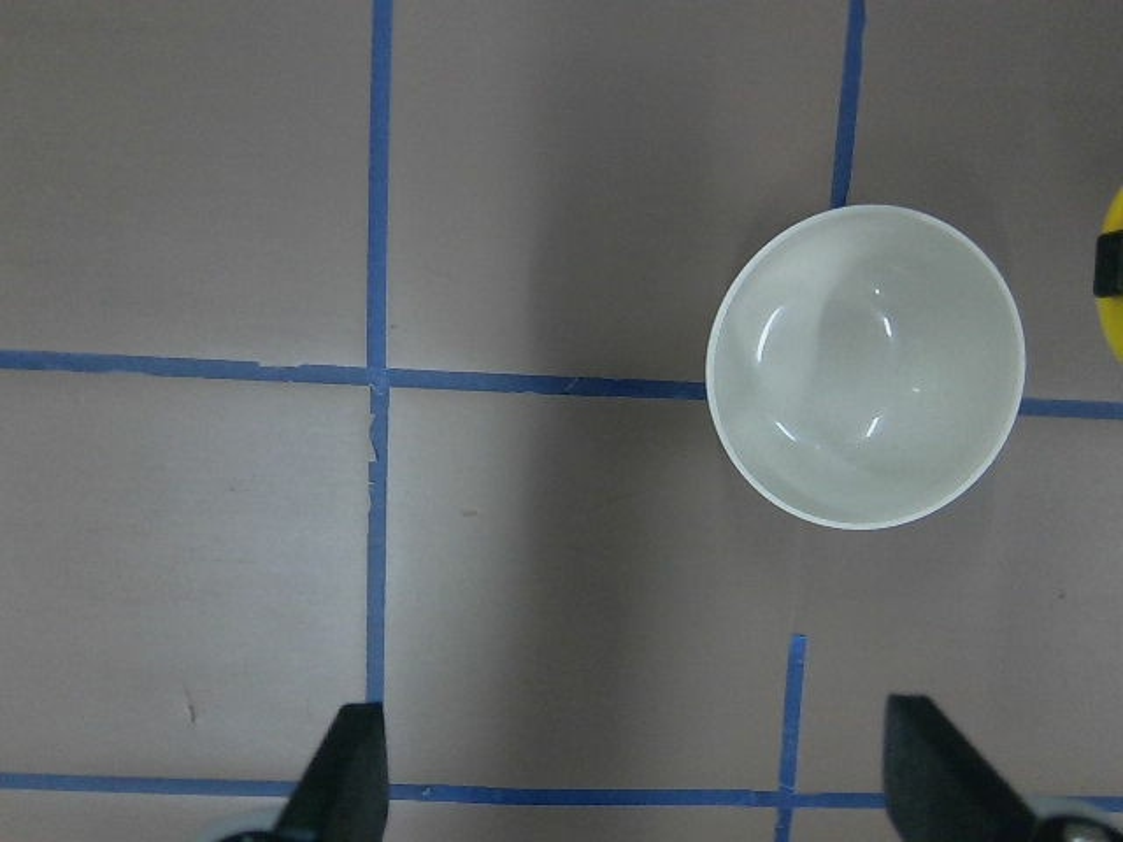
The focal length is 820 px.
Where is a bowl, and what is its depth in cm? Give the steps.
Location: (867, 349)
Endpoints: (865, 206), (865, 528)
Size in the image = 528 − 206 = 322 px
Actual size ≈ 15.9 cm
Distance = focal length × actual size / size in the image = 820 × 15.9 / 322 = 40.5 cm
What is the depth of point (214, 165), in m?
0.421
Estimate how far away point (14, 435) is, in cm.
44.3
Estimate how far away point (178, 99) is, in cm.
41.5
